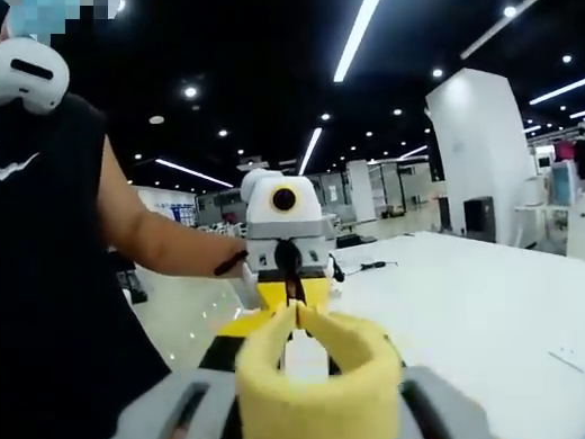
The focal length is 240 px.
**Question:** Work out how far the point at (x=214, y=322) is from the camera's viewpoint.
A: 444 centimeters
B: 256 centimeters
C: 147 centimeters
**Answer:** B: 256 centimeters

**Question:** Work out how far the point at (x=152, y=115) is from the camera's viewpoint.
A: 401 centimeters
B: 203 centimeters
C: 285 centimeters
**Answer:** C: 285 centimeters

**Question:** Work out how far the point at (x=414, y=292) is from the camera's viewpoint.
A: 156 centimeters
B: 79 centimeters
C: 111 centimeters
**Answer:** B: 79 centimeters

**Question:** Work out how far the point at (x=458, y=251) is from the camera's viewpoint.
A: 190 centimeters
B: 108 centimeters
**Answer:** B: 108 centimeters

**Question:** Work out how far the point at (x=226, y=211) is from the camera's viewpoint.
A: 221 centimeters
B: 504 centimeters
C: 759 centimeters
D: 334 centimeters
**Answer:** B: 504 centimeters

